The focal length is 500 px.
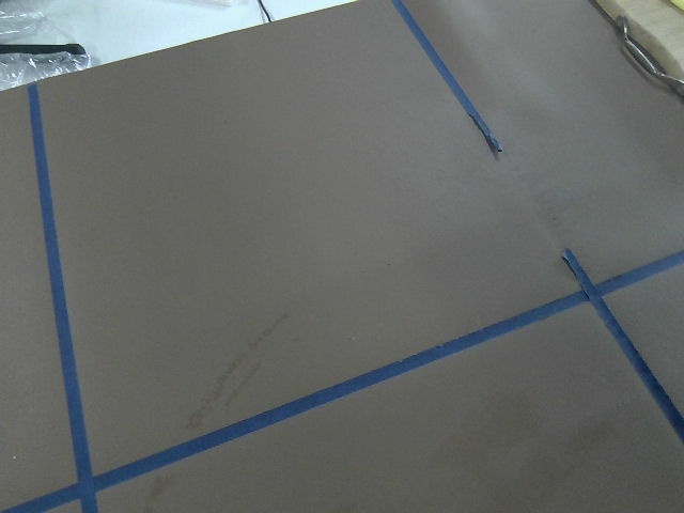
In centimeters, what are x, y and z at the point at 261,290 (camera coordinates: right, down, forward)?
(-6.6, 2.5, 40.2)

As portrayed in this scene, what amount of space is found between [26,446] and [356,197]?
1.033 feet

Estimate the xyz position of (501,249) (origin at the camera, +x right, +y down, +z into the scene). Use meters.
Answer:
(0.134, -0.008, 0.418)

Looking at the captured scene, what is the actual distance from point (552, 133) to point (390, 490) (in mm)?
353

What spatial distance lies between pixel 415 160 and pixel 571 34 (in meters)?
0.249

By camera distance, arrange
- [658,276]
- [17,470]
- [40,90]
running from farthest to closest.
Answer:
[40,90]
[658,276]
[17,470]

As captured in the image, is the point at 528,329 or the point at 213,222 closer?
the point at 528,329

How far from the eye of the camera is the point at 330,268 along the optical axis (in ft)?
1.347

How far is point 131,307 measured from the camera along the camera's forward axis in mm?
395

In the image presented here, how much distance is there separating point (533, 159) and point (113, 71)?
0.429 m

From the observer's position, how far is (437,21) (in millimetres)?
546

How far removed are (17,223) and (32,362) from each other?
0.432 feet

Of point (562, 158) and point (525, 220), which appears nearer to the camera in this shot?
point (525, 220)

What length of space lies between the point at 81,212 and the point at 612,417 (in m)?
0.457

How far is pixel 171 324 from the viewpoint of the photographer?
389mm

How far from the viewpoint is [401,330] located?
0.386 metres

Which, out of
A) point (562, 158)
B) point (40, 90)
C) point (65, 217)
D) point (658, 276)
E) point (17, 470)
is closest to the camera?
point (17, 470)

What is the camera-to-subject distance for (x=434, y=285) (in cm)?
40.3

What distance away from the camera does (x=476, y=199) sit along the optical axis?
0.441 metres

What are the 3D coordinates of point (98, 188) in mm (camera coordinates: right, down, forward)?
(-219, -64, 447)

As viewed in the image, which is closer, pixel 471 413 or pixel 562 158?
pixel 471 413

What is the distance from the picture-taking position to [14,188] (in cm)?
44.7

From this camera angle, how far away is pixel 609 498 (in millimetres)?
332
